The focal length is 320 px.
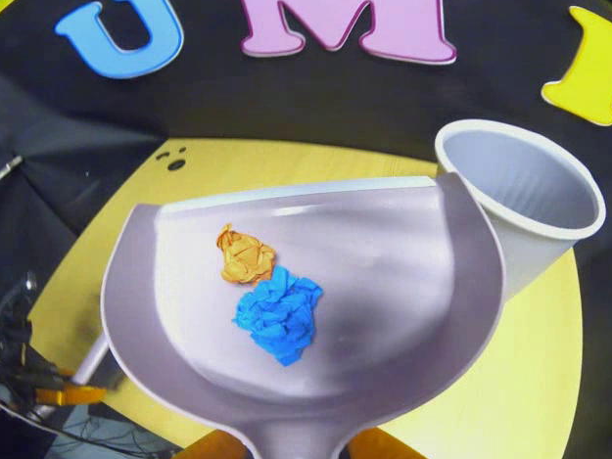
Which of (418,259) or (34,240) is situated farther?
(34,240)

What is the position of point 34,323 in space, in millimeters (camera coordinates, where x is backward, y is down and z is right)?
(-446, 191, -573)

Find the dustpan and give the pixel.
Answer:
(344, 311)

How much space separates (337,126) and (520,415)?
1.972 feet

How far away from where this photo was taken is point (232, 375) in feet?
0.449

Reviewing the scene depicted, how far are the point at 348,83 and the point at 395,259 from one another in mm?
419

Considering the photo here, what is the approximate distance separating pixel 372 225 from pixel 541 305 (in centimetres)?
36.8

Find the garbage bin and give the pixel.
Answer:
[530,199]

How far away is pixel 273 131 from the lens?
2.058 ft

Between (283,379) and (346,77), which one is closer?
(283,379)

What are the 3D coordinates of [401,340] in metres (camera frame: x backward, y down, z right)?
(-0.140, 0.060, 0.048)

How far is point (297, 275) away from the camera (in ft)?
0.560

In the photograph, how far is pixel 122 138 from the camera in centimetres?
72.1

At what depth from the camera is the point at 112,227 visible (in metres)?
0.577

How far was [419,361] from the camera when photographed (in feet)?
0.417

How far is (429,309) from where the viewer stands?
0.482 ft

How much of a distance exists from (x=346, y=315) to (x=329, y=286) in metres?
0.020

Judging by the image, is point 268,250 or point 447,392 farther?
point 447,392

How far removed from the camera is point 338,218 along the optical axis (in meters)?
0.179
